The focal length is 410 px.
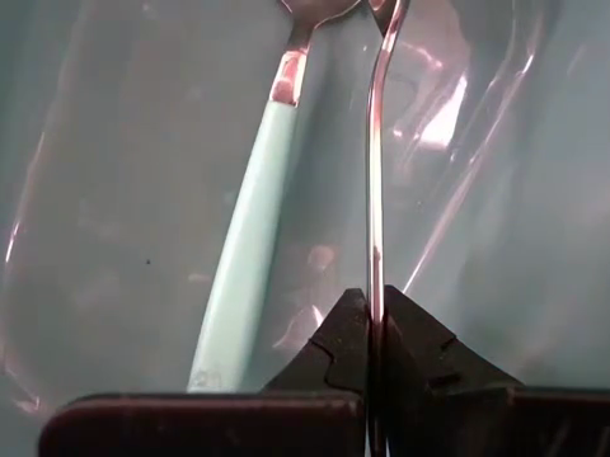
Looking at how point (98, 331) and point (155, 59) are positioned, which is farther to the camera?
point (98, 331)

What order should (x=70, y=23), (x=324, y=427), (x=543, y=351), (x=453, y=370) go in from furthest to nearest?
(x=543, y=351) → (x=70, y=23) → (x=453, y=370) → (x=324, y=427)

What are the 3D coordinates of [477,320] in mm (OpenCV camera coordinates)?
(69, 37, 160)

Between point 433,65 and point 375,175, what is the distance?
4.1 centimetres

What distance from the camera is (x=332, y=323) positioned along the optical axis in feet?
0.270

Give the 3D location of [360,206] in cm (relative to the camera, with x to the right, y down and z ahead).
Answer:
(2.0, -0.8, 14.9)

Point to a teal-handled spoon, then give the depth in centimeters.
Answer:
[248,216], 12.9 centimeters

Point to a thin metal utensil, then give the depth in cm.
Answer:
[374, 191], 14.6 cm

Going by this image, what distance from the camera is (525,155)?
14.1 cm

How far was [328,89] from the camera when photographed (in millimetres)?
141

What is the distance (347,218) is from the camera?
0.494 ft

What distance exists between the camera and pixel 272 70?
14.0 centimetres

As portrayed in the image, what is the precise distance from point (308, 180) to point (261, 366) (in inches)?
3.00

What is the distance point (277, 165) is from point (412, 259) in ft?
0.201

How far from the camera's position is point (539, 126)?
138 millimetres

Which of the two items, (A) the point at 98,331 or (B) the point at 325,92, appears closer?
(B) the point at 325,92

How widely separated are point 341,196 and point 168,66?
74 mm

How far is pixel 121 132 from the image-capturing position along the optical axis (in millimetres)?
149

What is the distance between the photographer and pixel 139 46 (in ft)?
0.461
